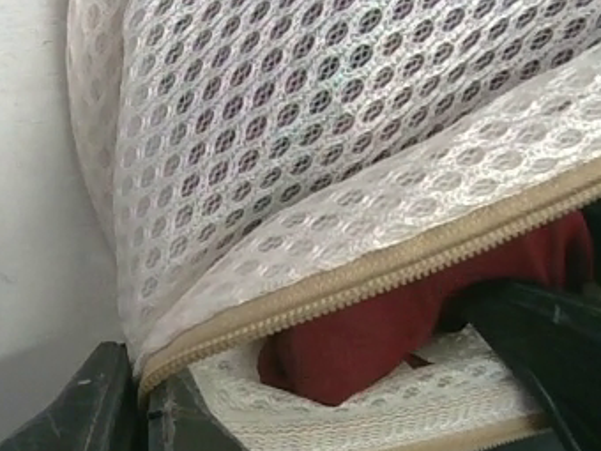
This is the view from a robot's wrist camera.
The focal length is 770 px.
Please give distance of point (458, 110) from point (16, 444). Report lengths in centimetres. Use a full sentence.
Point (16, 444) lies at a distance from point (458, 110) of about 7.9 cm.

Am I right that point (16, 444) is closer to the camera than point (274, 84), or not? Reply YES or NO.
YES.

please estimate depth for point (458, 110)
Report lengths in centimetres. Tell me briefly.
Point (458, 110) is at a depth of 12.0 cm.

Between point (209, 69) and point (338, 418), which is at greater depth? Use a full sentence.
Depth comparison of point (209, 69) and point (338, 418): the farther is point (338, 418).

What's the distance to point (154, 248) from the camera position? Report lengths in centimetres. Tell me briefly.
Measured from the camera, point (154, 248) is 12.6 cm away.

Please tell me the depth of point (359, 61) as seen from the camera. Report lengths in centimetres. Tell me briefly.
Judging by eye, point (359, 61) is 12.1 cm from the camera.

